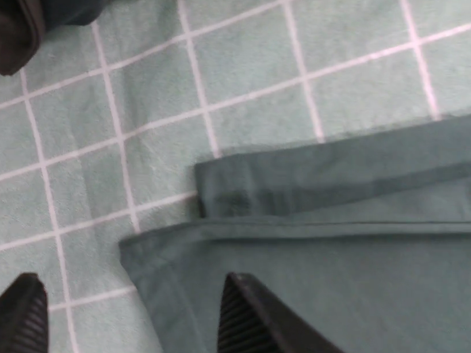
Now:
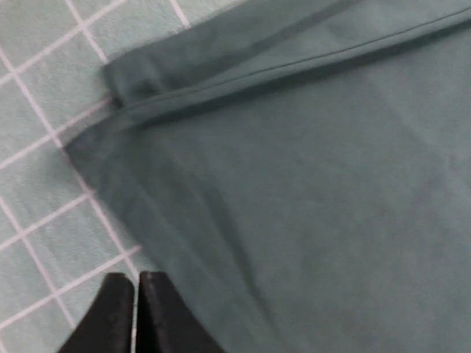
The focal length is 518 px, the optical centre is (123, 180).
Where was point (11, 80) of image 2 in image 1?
[199, 116]
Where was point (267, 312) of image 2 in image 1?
out of view
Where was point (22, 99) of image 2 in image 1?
[205, 141]
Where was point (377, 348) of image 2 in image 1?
out of view
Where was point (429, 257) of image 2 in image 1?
out of view
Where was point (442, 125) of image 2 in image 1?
out of view
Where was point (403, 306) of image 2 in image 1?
out of view
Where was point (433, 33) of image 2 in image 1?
out of view
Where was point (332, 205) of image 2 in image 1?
out of view
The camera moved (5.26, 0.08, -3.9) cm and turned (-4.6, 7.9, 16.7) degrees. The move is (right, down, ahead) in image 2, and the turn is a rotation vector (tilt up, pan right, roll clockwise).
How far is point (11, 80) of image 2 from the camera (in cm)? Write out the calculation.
Match in image 1: (199, 116)
Lens distortion: small
With the camera's turn undone = (199, 116) rotated by (4.6, -7.9, -16.7) degrees = (101, 65)
Shift in x = 101 - 11 = 90 px
Pixels from centre = 101 - 123 = -22 px
Depth = (focal length · move right - pixels from centre · move ahead) / shift = (518 · 5.26 - (-22) · (-3.9)) / 90 = (2724.68 - 85.8) / 90 = 2638.88 / 90 = 29.3 cm
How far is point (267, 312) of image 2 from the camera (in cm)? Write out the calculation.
Match in image 1: out of view, so can't triangulate
Estimated depth ≈ 27.5 cm
